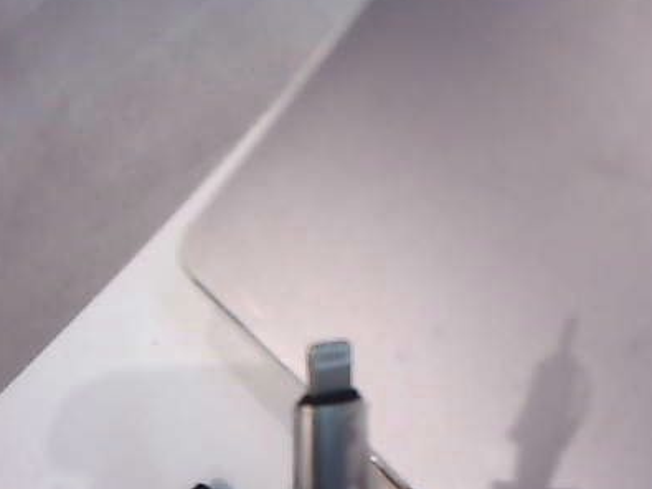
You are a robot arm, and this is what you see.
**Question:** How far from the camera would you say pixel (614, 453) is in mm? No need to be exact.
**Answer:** About 130 mm

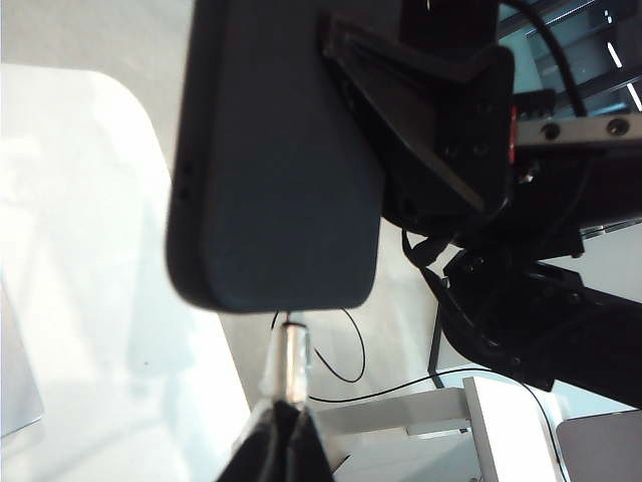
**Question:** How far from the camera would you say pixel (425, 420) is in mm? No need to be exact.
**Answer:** About 942 mm

